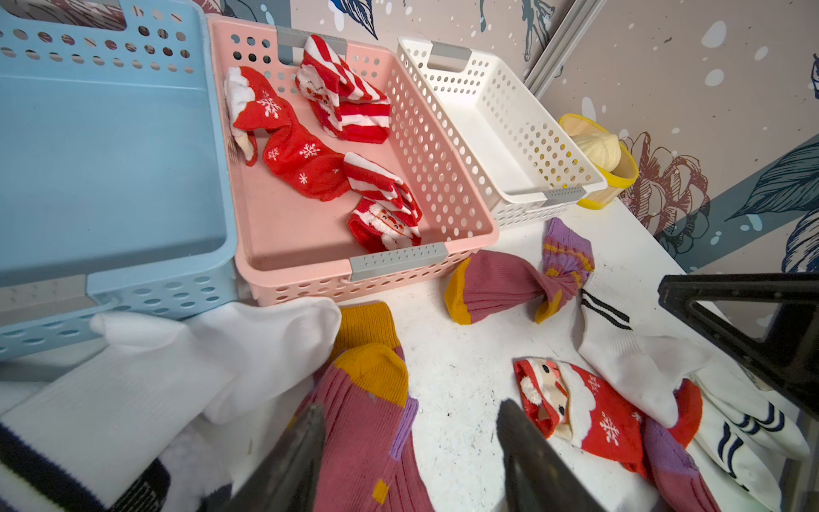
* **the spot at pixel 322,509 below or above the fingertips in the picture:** below
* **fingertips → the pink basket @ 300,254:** 8.3 in
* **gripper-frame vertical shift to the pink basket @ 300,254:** down: 1.5 in
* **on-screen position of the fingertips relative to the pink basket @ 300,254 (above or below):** below
